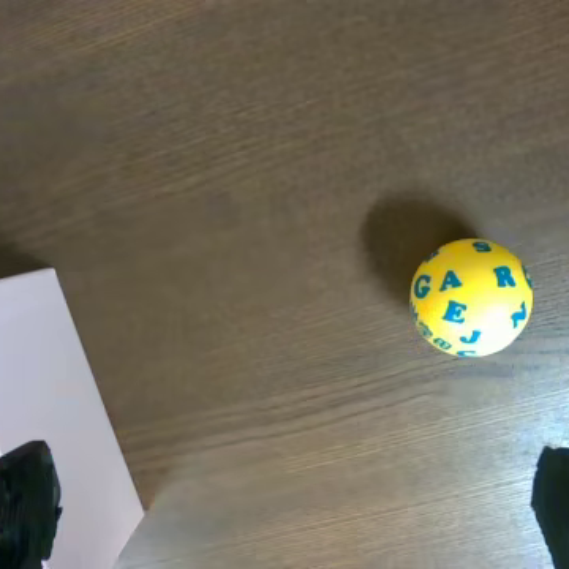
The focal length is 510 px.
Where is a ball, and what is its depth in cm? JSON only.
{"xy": [470, 305], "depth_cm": 26.1}
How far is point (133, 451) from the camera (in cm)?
35.7
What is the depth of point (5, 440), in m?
0.254
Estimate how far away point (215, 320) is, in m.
0.338
